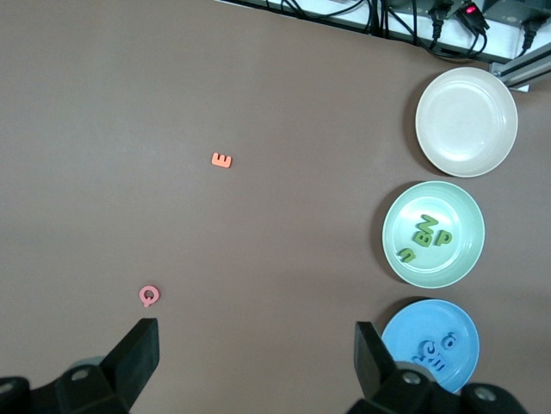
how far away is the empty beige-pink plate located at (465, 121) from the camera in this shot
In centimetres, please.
62.3cm
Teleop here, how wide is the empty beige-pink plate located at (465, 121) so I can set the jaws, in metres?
0.196m
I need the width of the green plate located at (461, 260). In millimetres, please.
196mm
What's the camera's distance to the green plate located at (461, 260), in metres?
0.628m
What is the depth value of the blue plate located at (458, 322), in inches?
25.0in
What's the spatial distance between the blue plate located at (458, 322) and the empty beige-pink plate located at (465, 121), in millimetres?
382mm
